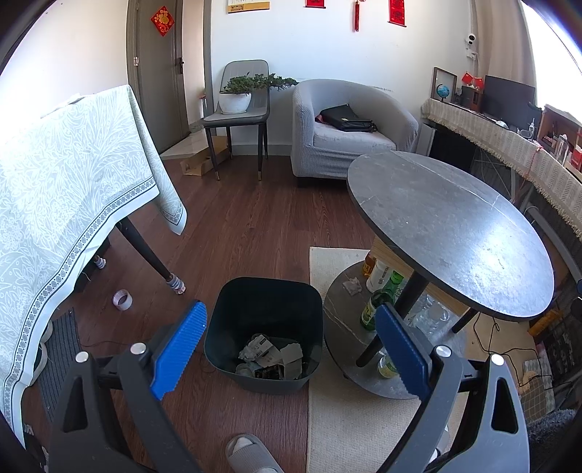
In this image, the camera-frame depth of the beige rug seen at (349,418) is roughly 45 cm.
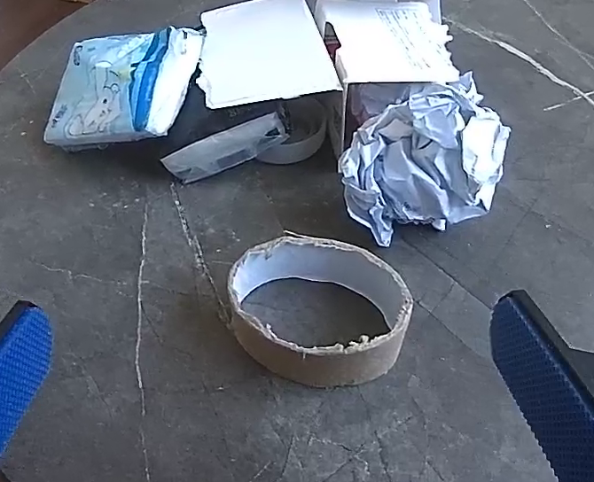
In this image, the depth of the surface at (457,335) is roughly 17 cm.
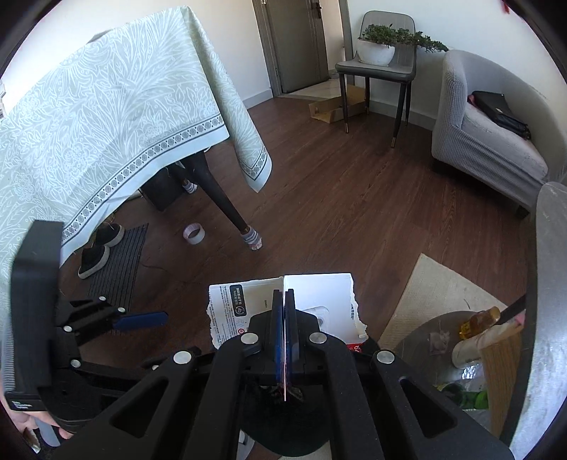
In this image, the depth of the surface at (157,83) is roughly 23 cm.
